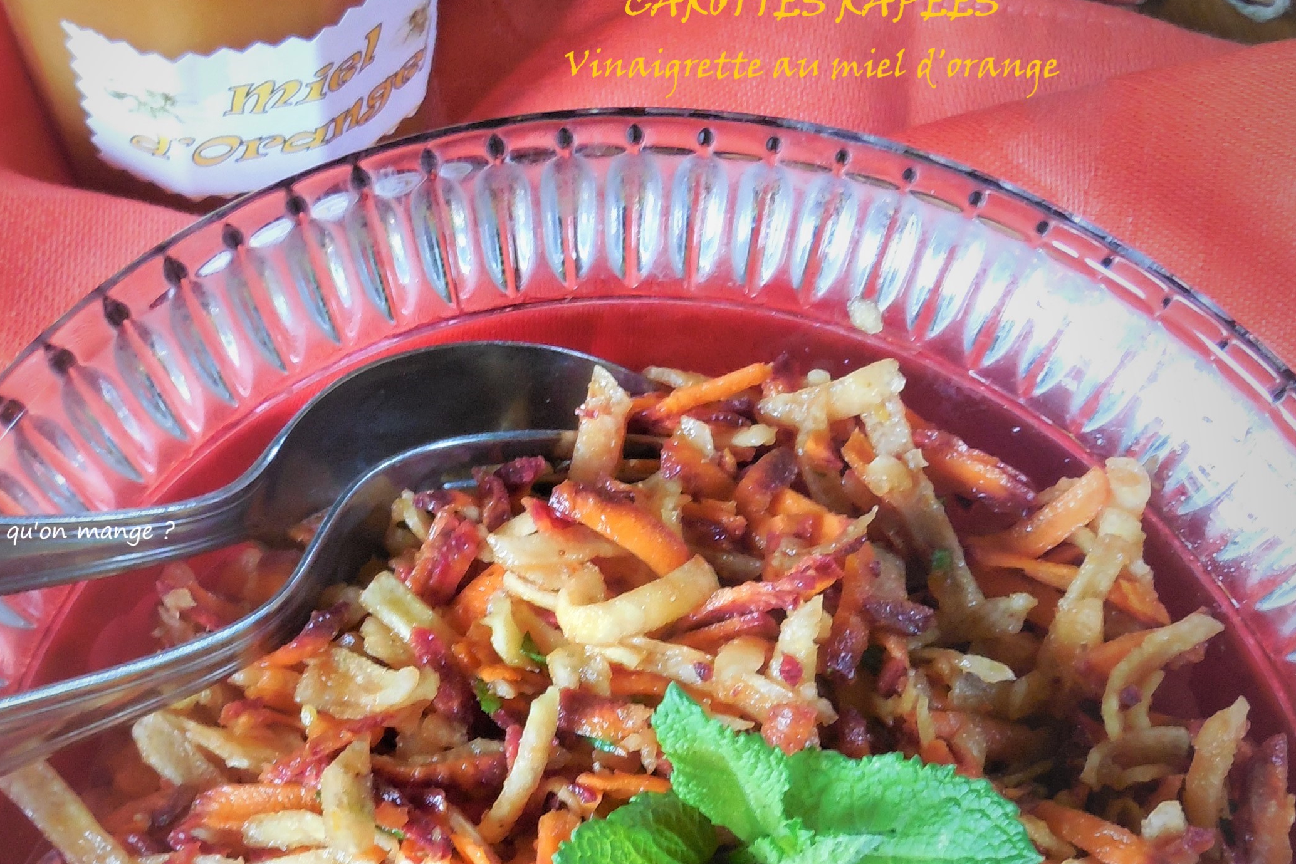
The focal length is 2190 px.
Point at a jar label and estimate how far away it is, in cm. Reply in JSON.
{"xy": [262, 94], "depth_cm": 36.9}
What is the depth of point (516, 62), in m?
0.424
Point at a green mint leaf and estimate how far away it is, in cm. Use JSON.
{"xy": [845, 829], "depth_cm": 28.5}
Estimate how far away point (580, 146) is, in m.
0.354
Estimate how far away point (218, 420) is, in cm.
35.3
